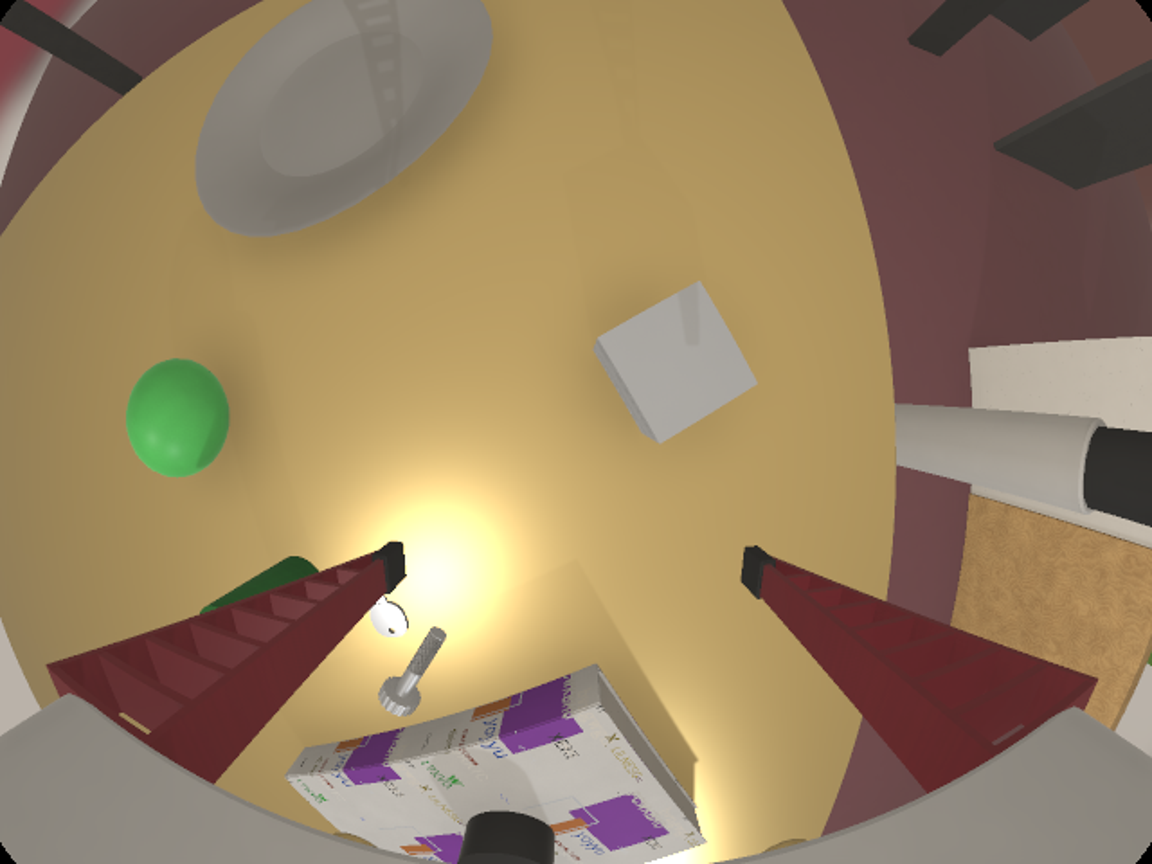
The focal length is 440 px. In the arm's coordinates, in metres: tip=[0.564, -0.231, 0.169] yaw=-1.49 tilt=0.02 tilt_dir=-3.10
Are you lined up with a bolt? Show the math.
Bolt: pixel (404, 692)
Spot straight below the gripper: (574, 501)
Offset right in the image: about -0.094 m
Offset up in the image: about -0.114 m
Image right, in the arm's axes = (cos(yaw), sin(yaw)) = (cos(-1.49), sin(-1.49)) = (0.081, -0.997)
Image up, in the arm's axes = (-sin(yaw), cos(yaw)) = (0.997, 0.081)
Move = offset right * image right + offset up * image up = -0.094 * (0.081, -0.997) + (-0.114) * (0.997, 0.081) = (-0.121, 0.084) m
New position = tip + move = (0.564, -0.231) + (-0.121, 0.084) = (0.443, -0.147) m
Length of the move = sqrt((-0.121)^2 + 0.084^2) = 0.147 m
Lined up (within 0.02 m)? 0.147 >= 0.02, so no
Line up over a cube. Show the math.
Cube: pixel (674, 362)
Spot straight below the gripper: (574, 501)
Offset right in the image: about 0.036 m
Offset up in the image: about 0.064 m
Image right, in the arm's axes = (cos(yaw), sin(yaw)) = (cos(-1.49), sin(-1.49)) = (0.081, -0.997)
Image up, in the arm's axes = (-sin(yaw), cos(yaw)) = (0.997, 0.081)
Move = offset right * image right + offset up * image up = 0.036 * (0.081, -0.997) + 0.064 * (0.997, 0.081) = (0.067, -0.031) m
New position = tip + move = (0.564, -0.231) + (0.067, -0.031) = (0.631, -0.262) m
Length of the move = sqrt(0.067^2 + (-0.031)^2) = 0.074 m
Already lined up (within 0.02 m)? 0.074 >= 0.02, so no
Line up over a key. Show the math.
Key: pixel (389, 618)
Spot straight below the gripper: (574, 501)
Offset right in the image: about -0.102 m
Offset up in the image: about -0.072 m
Image right, in the arm's axes = (cos(yaw), sin(yaw)) = (cos(-1.49), sin(-1.49)) = (0.081, -0.997)
Image up, in the arm's axes = (-sin(yaw), cos(yaw)) = (0.997, 0.081)
Move = offset right * image right + offset up * image up = -0.102 * (0.081, -0.997) + (-0.072) * (0.997, 0.081) = (-0.080, 0.096) m
New position = tip + move = (0.564, -0.231) + (-0.080, 0.096) = (0.484, -0.135) m
Length of the move = sqrt((-0.080)^2 + 0.096^2) = 0.125 m
Already lined up (within 0.02 m)? 0.125 >= 0.02, so no
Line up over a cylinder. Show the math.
Cylinder: pixel (506, 839)
Spot straight below the gripper: (574, 501)
Offset right in the image: about -0.036 m
Offset up in the image: about -0.192 m
Image right, in the arm's axes = (cos(yaw), sin(yaw)) = (cos(-1.49), sin(-1.49)) = (0.081, -0.997)
Image up, in the arm's axes = (-sin(yaw), cos(yaw)) = (0.997, 0.081)
Move = offset right * image right + offset up * image up = -0.036 * (0.081, -0.997) + (-0.192) * (0.997, 0.081) = (-0.194, 0.020) m
New position = tip + move = (0.564, -0.231) + (-0.194, 0.020) = (0.370, -0.211) m
Length of the move = sqrt((-0.194)^2 + 0.020^2) = 0.195 m
Already lined up (within 0.02 m)? 0.195 >= 0.02, so no
